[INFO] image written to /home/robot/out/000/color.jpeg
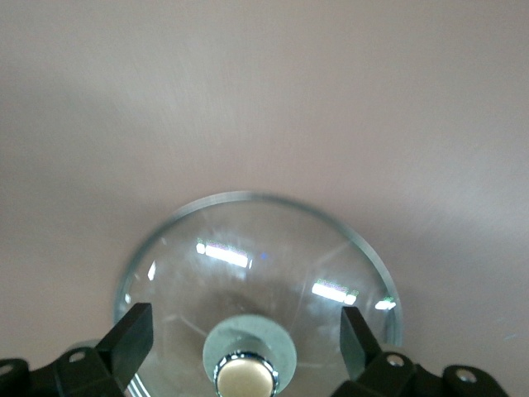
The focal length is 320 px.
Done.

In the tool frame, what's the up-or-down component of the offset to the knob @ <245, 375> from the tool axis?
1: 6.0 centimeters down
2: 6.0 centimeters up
1
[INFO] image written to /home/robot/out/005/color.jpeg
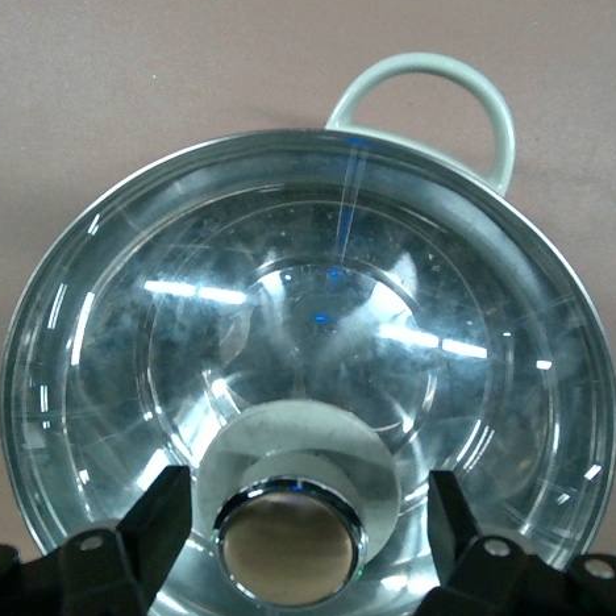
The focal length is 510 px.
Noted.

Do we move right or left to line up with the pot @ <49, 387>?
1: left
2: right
1
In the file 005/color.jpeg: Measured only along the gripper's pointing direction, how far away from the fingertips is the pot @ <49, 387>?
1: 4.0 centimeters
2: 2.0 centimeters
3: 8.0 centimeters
1
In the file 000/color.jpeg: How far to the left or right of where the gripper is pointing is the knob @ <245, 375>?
0.5 centimeters to the left
